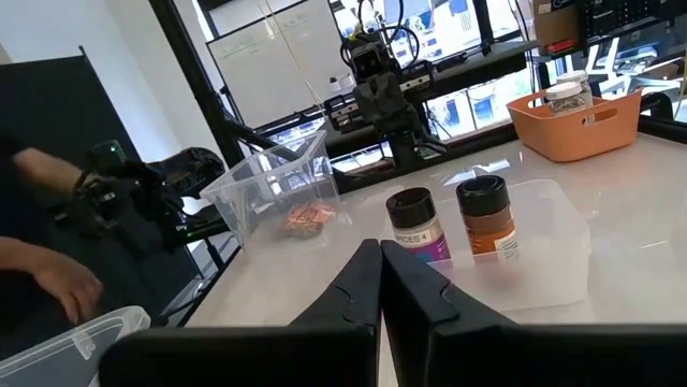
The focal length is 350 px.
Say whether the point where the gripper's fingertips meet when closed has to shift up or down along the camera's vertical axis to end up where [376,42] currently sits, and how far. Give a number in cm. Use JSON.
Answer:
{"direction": "up", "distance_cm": 26.8}

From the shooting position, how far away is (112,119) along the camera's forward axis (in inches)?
90.07

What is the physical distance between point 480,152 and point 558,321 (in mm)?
491

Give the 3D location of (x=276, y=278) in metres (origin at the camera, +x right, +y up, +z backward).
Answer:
(-0.109, -0.127, -0.517)

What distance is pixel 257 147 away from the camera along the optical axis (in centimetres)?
77.2

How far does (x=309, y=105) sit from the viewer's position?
11.456 feet

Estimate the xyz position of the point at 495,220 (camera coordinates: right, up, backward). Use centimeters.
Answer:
(12.9, -2.4, -30.7)

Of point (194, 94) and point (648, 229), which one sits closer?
point (648, 229)

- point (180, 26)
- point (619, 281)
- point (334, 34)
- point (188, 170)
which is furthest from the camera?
point (334, 34)

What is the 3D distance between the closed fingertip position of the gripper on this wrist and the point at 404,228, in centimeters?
21.4

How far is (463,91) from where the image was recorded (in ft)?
3.352

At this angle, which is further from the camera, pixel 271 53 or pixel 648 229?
pixel 271 53

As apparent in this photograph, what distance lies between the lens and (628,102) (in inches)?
19.06

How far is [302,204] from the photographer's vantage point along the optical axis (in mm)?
563

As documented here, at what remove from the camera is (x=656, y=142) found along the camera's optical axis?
0.491 m

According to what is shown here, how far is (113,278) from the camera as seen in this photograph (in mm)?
2109

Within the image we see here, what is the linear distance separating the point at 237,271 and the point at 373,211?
256 mm

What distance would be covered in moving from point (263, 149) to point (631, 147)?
2.166 ft

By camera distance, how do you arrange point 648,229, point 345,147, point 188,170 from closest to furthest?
point 648,229 → point 188,170 → point 345,147

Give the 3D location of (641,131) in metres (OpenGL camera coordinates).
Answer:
(0.462, 0.097, -0.546)

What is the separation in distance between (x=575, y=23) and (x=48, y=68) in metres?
3.199

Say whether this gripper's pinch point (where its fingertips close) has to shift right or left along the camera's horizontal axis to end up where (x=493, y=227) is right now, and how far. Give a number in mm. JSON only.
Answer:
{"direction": "right", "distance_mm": 117}

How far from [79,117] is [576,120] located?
257.2 centimetres

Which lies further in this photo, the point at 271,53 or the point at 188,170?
the point at 271,53

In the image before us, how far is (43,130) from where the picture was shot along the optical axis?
75.13 inches

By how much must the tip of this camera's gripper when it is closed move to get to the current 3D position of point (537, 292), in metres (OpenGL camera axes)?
(0.152, -0.068, -0.191)

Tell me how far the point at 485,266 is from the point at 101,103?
8.850 feet
